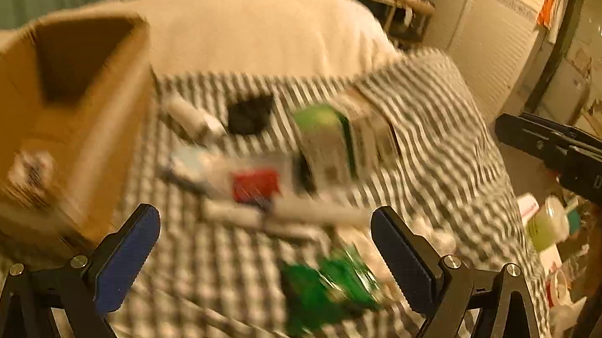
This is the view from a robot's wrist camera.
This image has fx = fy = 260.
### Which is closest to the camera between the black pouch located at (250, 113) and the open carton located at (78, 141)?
The open carton sits closer.

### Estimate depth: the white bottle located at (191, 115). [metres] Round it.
The white bottle located at (191, 115) sits about 0.33 metres away.

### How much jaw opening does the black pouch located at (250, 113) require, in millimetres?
Close to 60 millimetres.

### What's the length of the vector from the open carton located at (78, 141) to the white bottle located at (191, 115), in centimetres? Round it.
approx 19 centimetres

